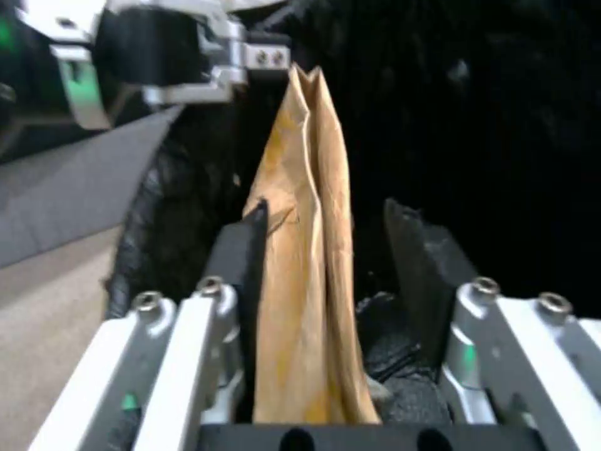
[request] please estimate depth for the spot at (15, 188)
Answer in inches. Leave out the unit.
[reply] 24.9
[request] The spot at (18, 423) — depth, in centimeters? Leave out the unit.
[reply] 45.3
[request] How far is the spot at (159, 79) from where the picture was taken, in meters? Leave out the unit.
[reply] 0.151
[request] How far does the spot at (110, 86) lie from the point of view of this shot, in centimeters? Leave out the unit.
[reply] 15.7
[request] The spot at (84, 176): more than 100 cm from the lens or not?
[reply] no
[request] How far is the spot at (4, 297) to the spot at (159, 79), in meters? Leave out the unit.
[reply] 0.742
